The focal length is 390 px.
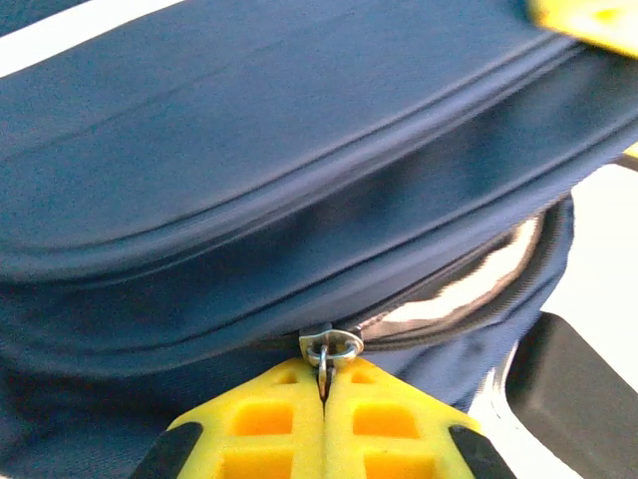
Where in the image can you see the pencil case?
(269,190)

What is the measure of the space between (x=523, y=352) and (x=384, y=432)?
20.3 centimetres

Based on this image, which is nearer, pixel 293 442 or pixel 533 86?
pixel 293 442

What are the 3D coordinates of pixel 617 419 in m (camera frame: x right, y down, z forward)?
(0.191, 0.116, 0.246)

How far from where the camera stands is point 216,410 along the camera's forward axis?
0.220ft

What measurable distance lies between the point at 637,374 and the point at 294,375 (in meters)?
0.366

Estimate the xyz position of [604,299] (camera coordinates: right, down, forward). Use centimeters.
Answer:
(24.6, 5.2, 33.0)

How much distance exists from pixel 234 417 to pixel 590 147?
100 mm

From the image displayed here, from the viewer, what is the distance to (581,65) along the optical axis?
3.85 inches

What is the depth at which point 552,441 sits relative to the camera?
0.230 m

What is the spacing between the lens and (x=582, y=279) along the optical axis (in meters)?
0.327

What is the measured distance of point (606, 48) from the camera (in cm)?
9.6

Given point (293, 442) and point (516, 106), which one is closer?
point (293, 442)

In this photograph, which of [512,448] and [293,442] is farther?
[512,448]

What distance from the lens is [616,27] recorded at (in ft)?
0.295

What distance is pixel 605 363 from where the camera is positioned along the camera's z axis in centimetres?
25.4

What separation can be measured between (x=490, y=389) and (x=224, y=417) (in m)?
0.211

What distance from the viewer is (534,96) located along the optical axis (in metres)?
0.098
